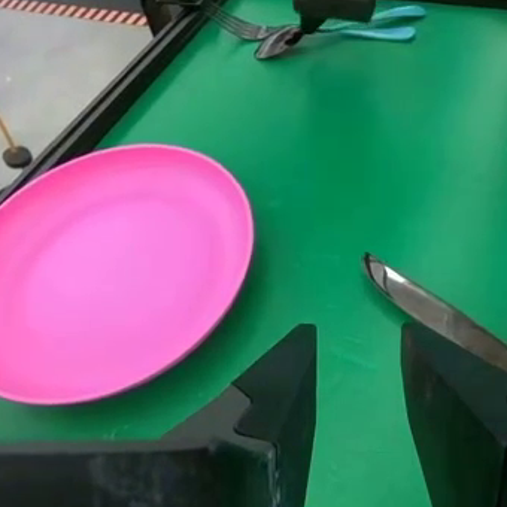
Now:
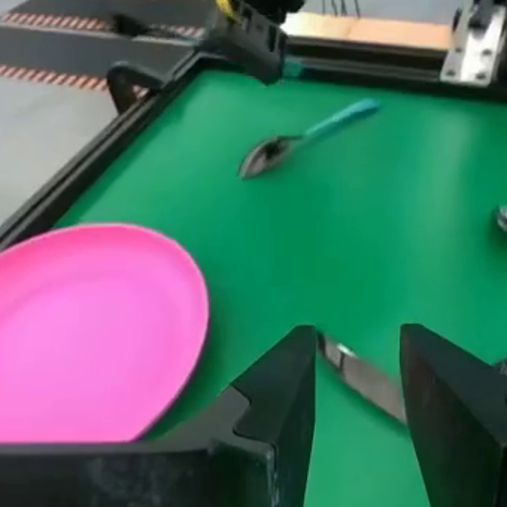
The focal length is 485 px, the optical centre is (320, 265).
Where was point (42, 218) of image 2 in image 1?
[80, 142]
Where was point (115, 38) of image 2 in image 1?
out of view
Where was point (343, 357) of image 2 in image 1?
[389, 281]
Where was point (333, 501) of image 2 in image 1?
[381, 422]
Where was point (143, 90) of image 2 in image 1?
[179, 8]
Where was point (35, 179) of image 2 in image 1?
[71, 117]
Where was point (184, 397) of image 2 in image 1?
[228, 318]
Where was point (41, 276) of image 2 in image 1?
[82, 198]
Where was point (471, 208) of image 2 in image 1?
out of view
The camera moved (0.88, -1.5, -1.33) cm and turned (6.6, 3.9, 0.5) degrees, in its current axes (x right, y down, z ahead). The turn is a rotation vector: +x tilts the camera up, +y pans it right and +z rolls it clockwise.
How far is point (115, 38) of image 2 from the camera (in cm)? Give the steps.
Match in image 1: out of view, so can't triangulate
Depth by eye ≈ 252.6 cm
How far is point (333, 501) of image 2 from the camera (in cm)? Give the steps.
Match in image 1: (381, 422)
Lens distortion: small
Without the rotation = (381, 422) rotated by (-6.6, -3.9, -0.5) degrees = (351, 485)
Disparity in x = 351 - 333 = 18 px
Pixels from centre = 351 - 320 = 31 px
Depth = (focal length * move right - pixels from centre * move ahead) / disparity = (485 * 0.88 - 31 * (-1.33)) / 18 = (426.8 - (-41.23)) / 18 = 468.03 / 18 = 26.0 cm
